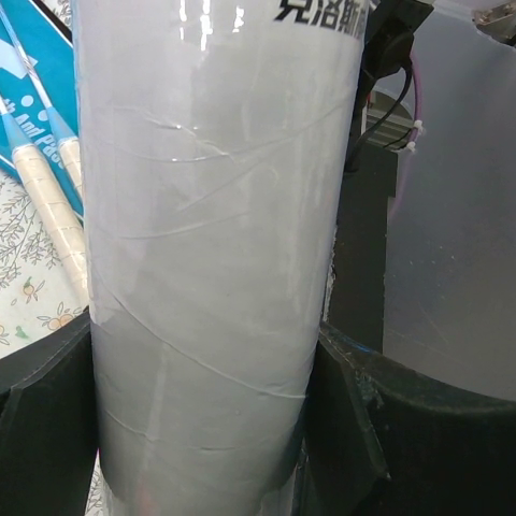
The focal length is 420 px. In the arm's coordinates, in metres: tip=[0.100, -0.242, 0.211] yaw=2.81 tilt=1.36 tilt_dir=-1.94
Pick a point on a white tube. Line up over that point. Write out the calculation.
White tube: pixel (218, 101)
Where the gripper would land: (202, 312)
Offset right in the image ≈ -0.012 m (measured parallel to the ground, though from here the point appears right of the landing spot)
Offset up in the image ≈ 0.002 m
Image right, in the arm's axes = (cos(yaw), sin(yaw)) = (cos(2.81), sin(2.81)) = (-0.946, 0.326)
Image up, in the arm's axes = (-sin(yaw), cos(yaw)) = (-0.326, -0.946)
Move = offset right · image right + offset up · image up = -0.012 · (-0.946, 0.326) + 0.002 · (-0.326, -0.946) = (0.011, -0.006) m
New position = tip + move = (0.100, -0.242) + (0.011, -0.006) = (0.111, -0.248) m
Length of the move = √(0.011² + (-0.006)²) = 0.013 m
Lined up already (within 0.02 m)? 0.013 < 0.02, so yes
